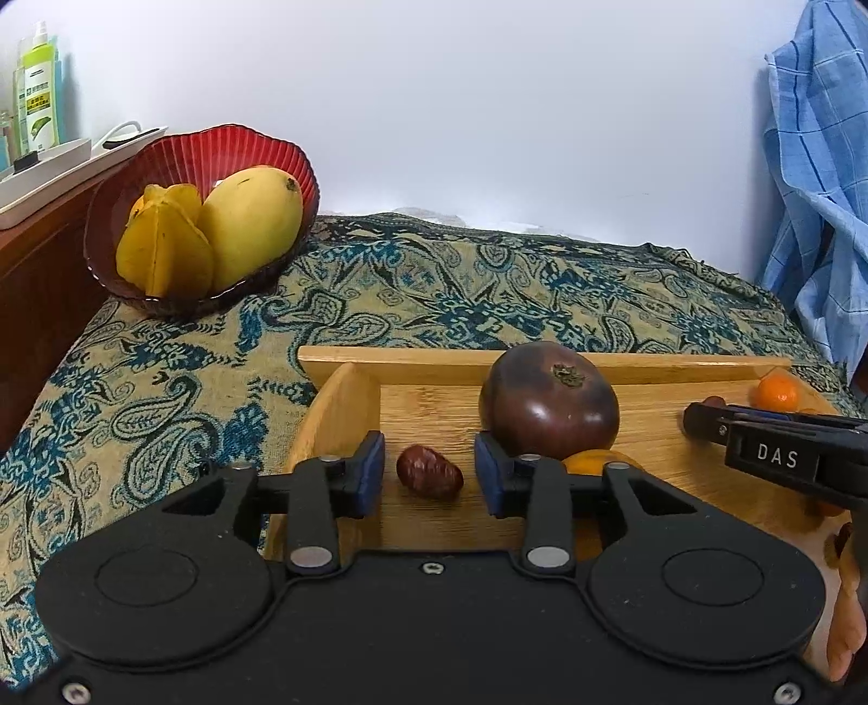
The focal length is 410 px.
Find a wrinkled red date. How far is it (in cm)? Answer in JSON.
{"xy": [426, 473], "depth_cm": 15.5}
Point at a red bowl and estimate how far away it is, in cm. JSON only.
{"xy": [203, 158], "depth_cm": 33.6}
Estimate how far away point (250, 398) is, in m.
0.20
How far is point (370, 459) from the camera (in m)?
0.11
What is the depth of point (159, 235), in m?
0.21
